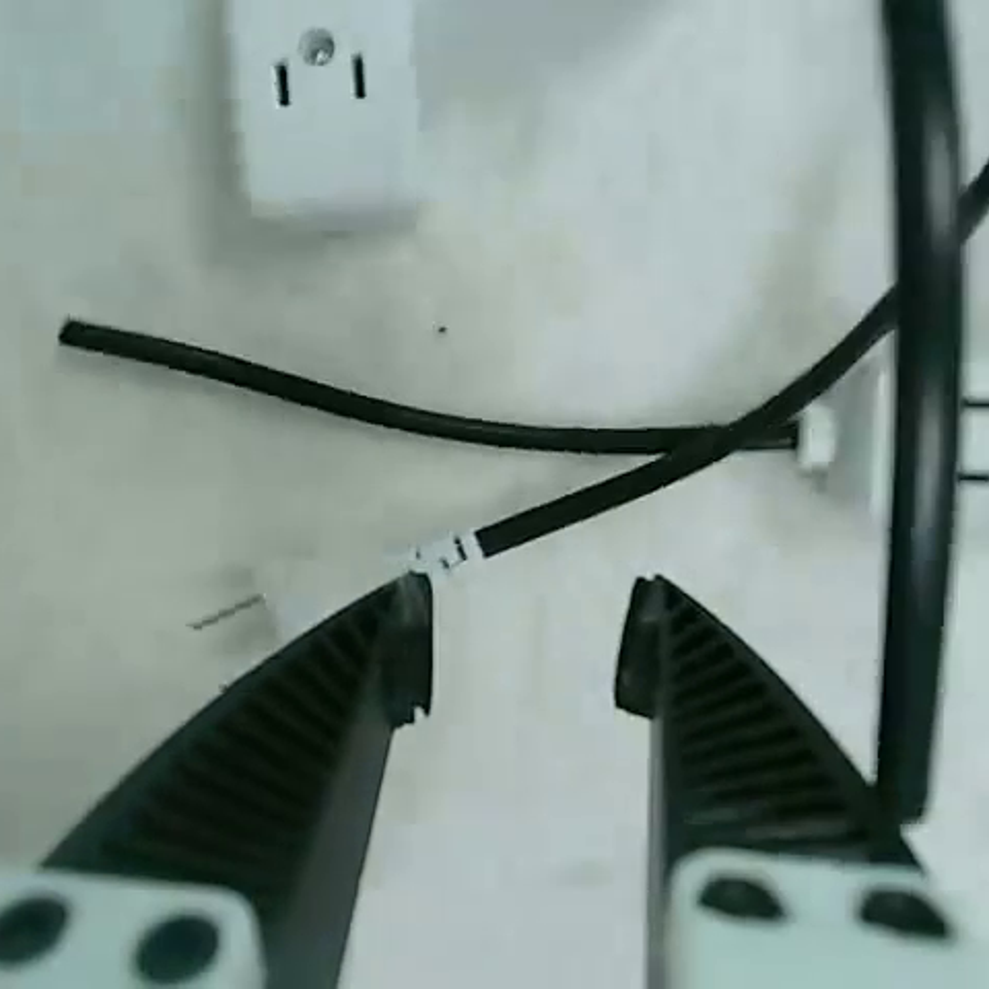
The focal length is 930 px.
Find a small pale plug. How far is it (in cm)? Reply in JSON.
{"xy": [266, 606], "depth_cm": 17.4}
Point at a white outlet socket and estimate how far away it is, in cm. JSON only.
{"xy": [320, 93], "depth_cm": 14.6}
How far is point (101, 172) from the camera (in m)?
0.17
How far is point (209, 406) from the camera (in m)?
0.17
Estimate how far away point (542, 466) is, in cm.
16.9
